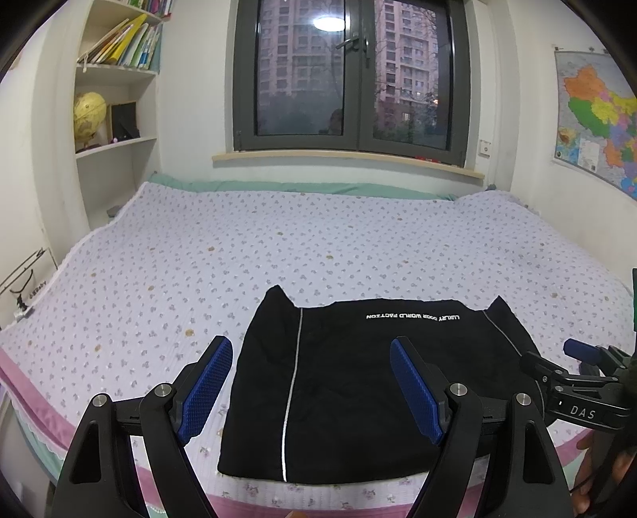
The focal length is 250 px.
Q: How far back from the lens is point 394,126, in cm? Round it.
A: 106cm
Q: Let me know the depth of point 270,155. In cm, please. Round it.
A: 106cm
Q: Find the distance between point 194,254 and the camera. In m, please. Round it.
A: 0.67m
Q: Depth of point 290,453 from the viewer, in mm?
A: 236mm
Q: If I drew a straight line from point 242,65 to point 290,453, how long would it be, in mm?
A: 1464mm
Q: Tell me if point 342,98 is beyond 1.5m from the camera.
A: nope
